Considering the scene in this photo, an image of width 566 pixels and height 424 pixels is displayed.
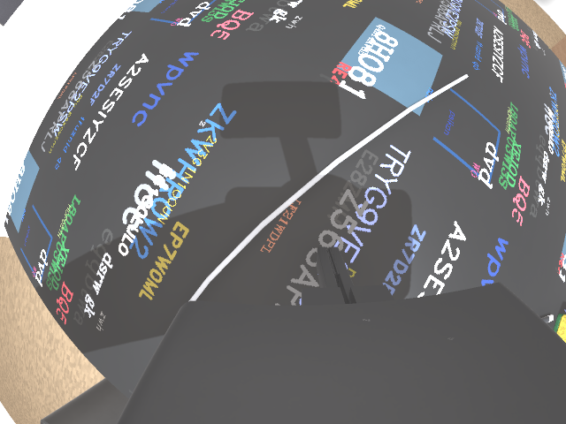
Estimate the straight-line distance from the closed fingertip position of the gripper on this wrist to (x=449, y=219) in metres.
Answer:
0.091

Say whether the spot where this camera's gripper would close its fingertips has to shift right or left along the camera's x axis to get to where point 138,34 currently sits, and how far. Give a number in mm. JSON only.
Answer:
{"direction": "left", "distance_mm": 176}

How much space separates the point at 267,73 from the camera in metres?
0.154

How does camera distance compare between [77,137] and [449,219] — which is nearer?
[449,219]

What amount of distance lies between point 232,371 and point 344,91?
16.9 cm

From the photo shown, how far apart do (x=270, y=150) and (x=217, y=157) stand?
0.112ft

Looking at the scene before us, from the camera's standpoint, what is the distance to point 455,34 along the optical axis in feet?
0.503

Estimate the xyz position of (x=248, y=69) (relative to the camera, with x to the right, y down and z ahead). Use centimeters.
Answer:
(-2.5, -10.6, 15.5)

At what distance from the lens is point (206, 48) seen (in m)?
0.160

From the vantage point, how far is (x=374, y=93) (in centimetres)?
14.8

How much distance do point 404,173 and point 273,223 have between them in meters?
0.091

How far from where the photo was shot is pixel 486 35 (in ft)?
0.501

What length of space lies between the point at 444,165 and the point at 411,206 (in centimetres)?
4.3

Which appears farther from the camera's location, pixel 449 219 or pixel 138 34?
pixel 138 34

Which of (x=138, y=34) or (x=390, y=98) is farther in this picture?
(x=138, y=34)

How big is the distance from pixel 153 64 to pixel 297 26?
129 millimetres

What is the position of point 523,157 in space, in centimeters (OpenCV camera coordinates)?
(22.1, -5.0, 13.7)

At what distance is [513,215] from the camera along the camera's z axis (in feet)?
0.438

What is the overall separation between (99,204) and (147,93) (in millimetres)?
98

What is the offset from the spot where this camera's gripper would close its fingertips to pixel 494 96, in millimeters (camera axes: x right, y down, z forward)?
(174, -135, 8)

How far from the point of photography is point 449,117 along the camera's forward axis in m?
0.144

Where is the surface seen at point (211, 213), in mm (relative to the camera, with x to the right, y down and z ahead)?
(-44, 1, 145)

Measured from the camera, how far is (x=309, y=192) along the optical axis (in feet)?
0.471

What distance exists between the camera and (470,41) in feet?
0.498
